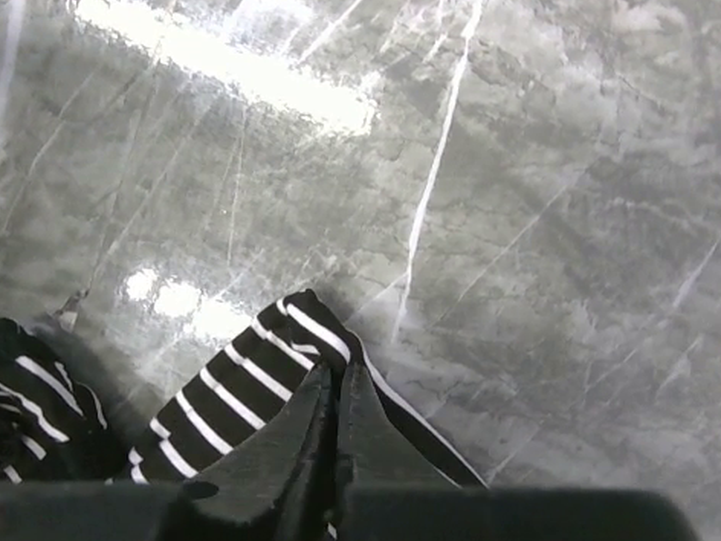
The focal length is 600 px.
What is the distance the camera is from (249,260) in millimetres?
152

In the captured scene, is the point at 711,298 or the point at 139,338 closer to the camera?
the point at 711,298

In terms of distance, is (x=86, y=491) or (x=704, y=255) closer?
(x=86, y=491)

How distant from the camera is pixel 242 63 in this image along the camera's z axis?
143 millimetres

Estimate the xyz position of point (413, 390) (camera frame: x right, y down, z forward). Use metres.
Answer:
(0.013, 0.031, 0.152)

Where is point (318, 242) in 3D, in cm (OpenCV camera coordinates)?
(-1.0, -0.7, 14.9)

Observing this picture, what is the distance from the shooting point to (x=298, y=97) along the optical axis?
0.469ft

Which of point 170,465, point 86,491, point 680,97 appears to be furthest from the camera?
point 170,465

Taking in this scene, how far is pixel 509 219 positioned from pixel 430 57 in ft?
0.135

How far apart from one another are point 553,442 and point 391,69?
3.91 inches

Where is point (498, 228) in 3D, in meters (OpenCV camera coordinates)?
(0.033, -0.010, 0.143)

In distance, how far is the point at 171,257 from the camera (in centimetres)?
15.4

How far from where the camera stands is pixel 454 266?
14.5 cm

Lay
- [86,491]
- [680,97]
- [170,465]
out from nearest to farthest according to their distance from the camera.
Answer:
[86,491] < [680,97] < [170,465]

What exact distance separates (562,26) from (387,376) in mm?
91

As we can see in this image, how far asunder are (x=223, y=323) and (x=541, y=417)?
8.5 cm

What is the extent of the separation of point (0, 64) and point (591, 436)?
17.5cm

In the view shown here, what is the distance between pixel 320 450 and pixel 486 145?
0.082 m

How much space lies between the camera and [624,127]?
0.443ft

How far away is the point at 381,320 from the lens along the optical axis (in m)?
0.150

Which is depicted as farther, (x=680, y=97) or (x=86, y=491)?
(x=680, y=97)

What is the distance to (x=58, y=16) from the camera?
14.7 centimetres

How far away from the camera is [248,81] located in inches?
5.66
